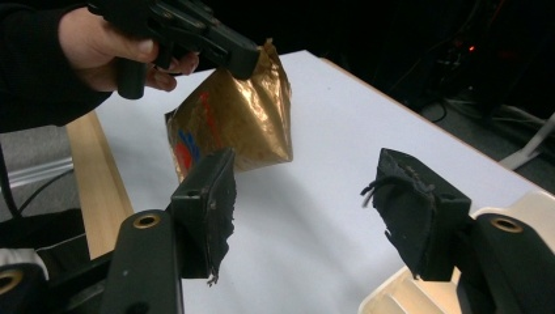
Prompt: What's the camera-distance offset of the spot at (x=270, y=196) beyond the spot at (x=79, y=47)?
Response: Approx. 142 mm

Prompt: How much further away from here is the spot at (x=412, y=101) than the spot at (x=64, y=160)?
Response: Approx. 465 mm

Prompt: Would you say the spot at (x=18, y=169) or the spot at (x=528, y=228) is farther from the camera?
Response: The spot at (x=18, y=169)

Prompt: Camera-to-spot at (x=478, y=96) range?
Response: Approx. 1850 mm

